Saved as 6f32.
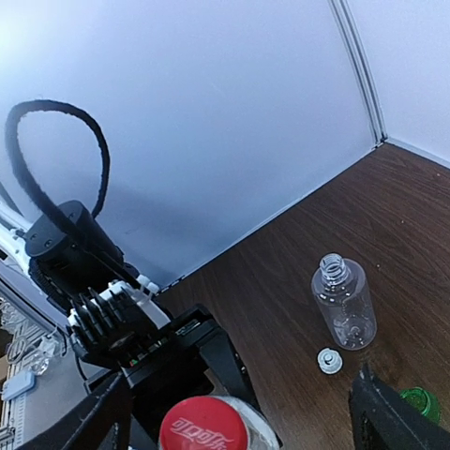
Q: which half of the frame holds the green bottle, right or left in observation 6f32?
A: right
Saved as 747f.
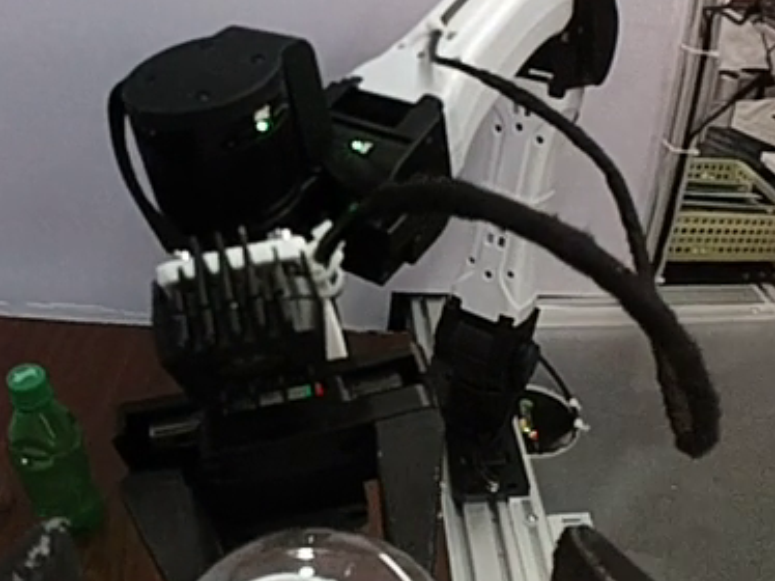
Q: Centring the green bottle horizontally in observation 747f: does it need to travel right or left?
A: right
